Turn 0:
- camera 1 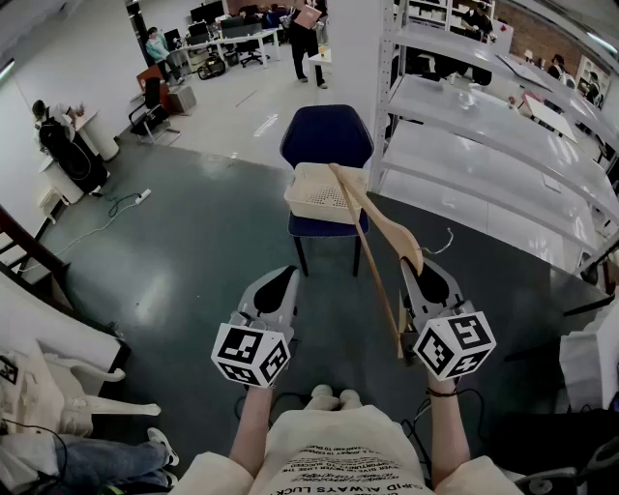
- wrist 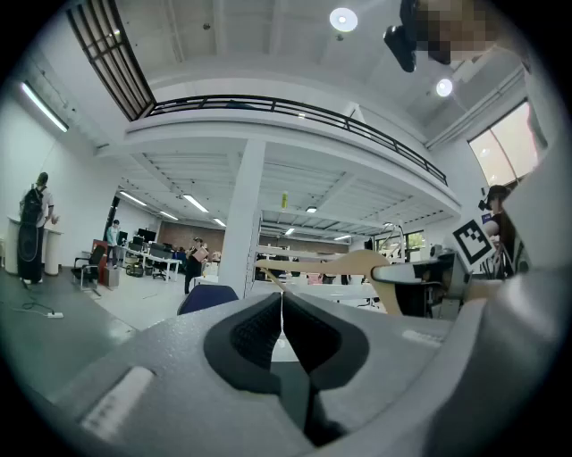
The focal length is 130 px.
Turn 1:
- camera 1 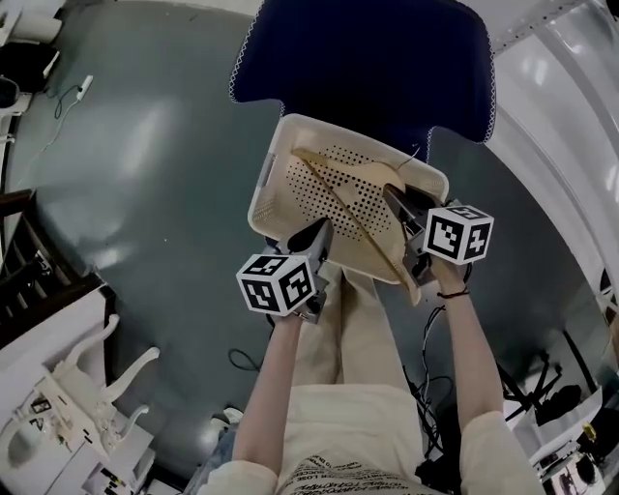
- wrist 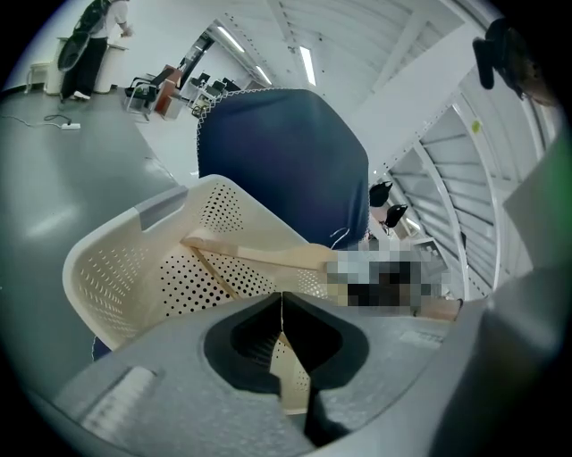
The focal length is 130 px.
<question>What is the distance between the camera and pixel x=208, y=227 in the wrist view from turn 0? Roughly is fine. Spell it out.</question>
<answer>sixteen feet</answer>
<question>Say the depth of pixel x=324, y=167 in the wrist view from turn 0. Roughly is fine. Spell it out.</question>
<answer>seven feet</answer>
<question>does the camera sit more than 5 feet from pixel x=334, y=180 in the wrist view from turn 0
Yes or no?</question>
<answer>yes</answer>
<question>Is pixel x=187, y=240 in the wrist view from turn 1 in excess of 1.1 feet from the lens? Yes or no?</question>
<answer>no</answer>
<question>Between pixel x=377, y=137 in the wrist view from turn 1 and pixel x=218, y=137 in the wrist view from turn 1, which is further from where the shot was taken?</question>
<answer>pixel x=377, y=137 in the wrist view from turn 1</answer>
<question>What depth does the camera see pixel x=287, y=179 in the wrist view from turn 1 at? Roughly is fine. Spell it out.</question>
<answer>one foot</answer>
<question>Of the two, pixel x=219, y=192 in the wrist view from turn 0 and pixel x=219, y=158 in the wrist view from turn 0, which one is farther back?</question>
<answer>pixel x=219, y=192 in the wrist view from turn 0</answer>
